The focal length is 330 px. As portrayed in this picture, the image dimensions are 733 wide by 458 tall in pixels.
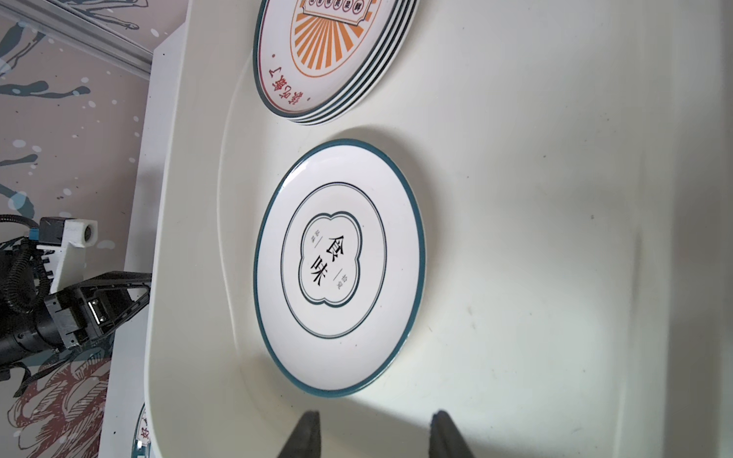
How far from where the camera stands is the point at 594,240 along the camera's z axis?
0.161 m

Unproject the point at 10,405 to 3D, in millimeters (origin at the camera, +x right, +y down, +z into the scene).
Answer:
(-573, 268, 537)

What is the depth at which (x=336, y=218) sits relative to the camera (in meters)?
0.270

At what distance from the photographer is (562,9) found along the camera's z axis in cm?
18.6

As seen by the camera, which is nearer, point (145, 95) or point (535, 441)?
point (535, 441)

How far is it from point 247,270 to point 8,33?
1.996 ft

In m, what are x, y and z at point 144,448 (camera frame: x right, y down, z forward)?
(-0.289, 0.269, 0.428)

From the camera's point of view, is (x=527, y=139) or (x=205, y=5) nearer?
(x=527, y=139)

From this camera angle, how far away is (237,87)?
1.077 feet

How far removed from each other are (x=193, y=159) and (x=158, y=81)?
1.381ft

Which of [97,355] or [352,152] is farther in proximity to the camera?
[97,355]

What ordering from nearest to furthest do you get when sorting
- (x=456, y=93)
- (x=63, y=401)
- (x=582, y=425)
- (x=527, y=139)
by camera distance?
1. (x=582, y=425)
2. (x=527, y=139)
3. (x=456, y=93)
4. (x=63, y=401)

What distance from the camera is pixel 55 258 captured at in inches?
15.59

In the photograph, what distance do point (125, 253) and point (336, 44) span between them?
1.808 feet

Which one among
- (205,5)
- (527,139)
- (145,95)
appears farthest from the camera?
(145,95)

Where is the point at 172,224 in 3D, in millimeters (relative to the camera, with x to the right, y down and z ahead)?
(-163, -3, 283)

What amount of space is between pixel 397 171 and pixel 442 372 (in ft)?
0.405

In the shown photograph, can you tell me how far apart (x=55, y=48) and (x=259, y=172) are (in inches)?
21.88

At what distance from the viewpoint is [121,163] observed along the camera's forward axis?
66.0cm

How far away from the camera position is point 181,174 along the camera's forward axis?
0.956ft

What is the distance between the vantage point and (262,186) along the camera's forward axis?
33.6 cm

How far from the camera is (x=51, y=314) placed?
375 mm

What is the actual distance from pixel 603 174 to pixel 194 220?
30.2cm
